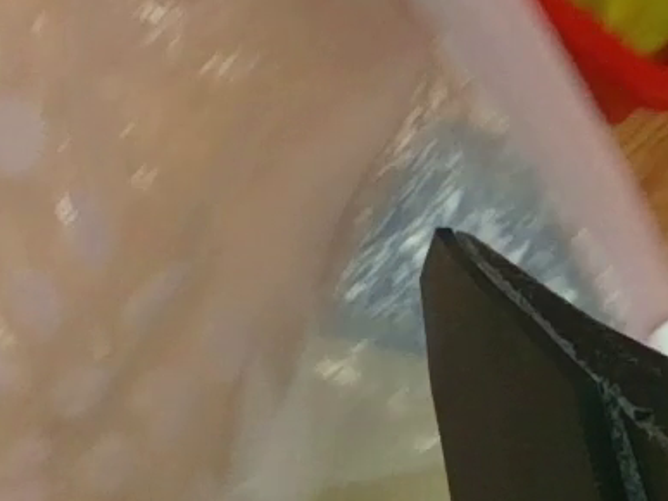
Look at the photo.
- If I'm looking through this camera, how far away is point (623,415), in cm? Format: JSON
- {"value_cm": 9.5}
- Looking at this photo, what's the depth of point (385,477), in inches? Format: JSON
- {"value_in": 14.1}
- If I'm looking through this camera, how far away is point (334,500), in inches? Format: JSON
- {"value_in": 14.6}
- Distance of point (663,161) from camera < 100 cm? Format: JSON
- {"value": true}
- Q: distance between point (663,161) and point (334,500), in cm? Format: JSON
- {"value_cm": 22.6}
